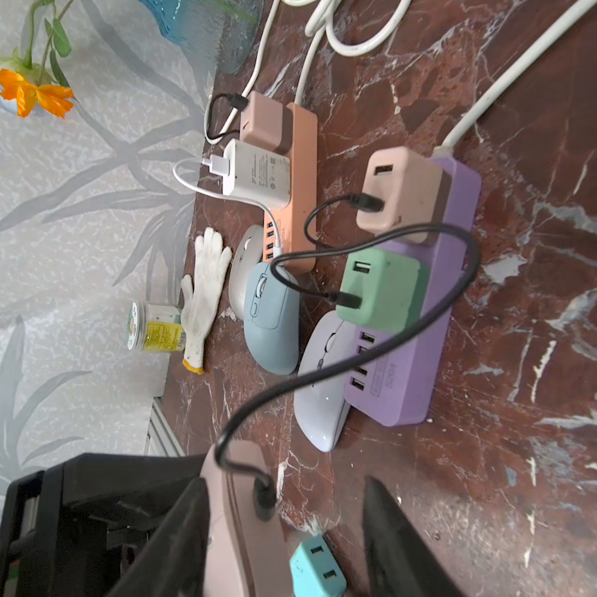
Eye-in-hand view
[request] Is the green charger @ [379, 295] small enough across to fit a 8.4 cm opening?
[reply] Yes
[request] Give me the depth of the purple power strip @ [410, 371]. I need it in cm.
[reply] 20.4 cm.
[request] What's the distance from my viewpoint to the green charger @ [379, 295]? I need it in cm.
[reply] Roughly 17.6 cm.
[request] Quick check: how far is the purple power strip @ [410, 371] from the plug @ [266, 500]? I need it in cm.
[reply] Approximately 12.5 cm.
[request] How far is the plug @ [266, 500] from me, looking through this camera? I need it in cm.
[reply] That's 11.4 cm.
